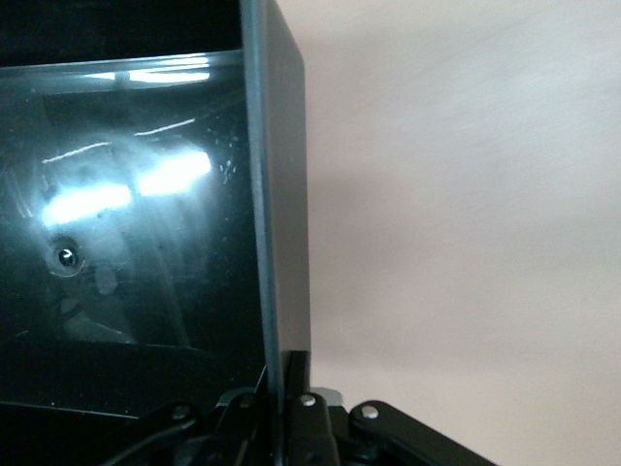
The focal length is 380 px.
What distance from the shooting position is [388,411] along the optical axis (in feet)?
0.36

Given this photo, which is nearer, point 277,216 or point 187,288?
point 277,216

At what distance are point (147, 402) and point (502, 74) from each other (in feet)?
1.04

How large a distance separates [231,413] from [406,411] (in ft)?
0.85

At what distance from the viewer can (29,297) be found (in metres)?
0.25

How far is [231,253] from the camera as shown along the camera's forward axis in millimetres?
224

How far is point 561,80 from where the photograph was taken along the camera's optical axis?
256mm

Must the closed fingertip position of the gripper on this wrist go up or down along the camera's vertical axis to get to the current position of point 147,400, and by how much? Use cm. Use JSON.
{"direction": "down", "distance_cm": 3.9}

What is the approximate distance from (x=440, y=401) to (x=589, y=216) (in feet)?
0.62

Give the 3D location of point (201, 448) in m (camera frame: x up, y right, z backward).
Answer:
(-0.051, -0.027, -0.089)

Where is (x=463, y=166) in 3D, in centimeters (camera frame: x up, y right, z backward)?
(5.0, 11.2, -27.8)

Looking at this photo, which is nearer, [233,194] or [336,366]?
[233,194]

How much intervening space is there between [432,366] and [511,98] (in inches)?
8.53

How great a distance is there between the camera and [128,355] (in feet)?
0.81

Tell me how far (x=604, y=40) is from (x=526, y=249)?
0.15m

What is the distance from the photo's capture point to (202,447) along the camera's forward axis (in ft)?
0.29

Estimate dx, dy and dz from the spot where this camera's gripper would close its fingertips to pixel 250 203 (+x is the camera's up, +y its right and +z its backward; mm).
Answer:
(77, -24, -48)

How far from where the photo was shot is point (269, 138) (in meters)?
0.09

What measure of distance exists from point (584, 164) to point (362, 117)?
0.16 meters

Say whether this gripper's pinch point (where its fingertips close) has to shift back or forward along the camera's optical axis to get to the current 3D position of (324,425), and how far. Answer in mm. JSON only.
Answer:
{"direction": "back", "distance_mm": 62}

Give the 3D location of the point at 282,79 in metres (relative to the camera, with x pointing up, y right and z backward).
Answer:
(0.047, -0.009, -0.114)

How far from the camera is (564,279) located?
0.28 m

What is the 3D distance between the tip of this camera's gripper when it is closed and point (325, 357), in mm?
172

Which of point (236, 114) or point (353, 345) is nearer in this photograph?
point (236, 114)

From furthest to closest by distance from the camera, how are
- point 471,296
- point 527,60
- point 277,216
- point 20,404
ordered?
point 471,296
point 527,60
point 20,404
point 277,216

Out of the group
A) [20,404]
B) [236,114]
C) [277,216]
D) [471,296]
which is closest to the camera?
[277,216]

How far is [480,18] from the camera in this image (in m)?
0.26
